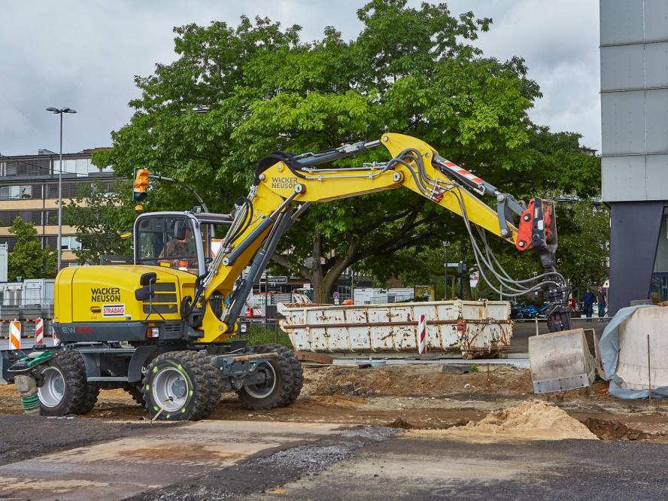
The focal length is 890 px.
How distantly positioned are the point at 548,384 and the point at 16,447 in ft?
22.5

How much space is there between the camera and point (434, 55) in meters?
28.2

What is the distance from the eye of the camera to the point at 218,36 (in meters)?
30.3

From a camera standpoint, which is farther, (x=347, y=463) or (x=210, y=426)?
(x=210, y=426)

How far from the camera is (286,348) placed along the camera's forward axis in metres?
13.9

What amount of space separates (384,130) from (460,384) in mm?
10369

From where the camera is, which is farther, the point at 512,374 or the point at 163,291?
the point at 512,374

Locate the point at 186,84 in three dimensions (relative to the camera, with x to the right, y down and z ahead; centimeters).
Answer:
(-490, -553, 2988)

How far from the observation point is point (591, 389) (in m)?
14.5

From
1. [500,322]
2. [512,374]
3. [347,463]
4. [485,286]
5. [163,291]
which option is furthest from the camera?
[485,286]

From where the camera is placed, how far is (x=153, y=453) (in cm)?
927

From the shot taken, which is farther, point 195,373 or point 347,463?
point 195,373

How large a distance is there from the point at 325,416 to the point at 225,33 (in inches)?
790

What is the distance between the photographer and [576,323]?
36806mm

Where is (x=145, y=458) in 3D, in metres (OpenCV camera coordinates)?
(-1.90, 2.09, 9.03)

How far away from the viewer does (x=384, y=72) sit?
27669mm

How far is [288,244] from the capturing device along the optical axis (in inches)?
1236

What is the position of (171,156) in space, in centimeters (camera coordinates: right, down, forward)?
(-514, -299, 2845)

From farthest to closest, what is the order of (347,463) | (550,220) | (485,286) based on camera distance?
(485,286) → (550,220) → (347,463)

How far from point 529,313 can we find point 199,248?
3671 centimetres

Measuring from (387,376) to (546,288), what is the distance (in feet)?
25.9

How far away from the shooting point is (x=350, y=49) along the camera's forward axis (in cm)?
2746

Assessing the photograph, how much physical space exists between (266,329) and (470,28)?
38.9 feet
